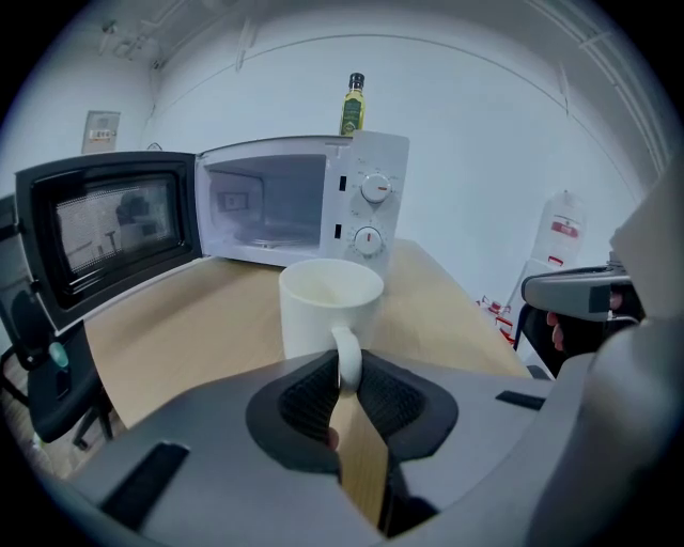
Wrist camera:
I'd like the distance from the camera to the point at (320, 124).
The point at (320, 124) appears at a camera distance of 0.733 m.
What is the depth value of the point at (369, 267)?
The distance between the camera and the point at (369, 267) comes out to 0.255 m.
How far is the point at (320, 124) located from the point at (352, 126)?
The 3D distance between the point at (320, 124) and the point at (352, 126) comes to 0.743 m.
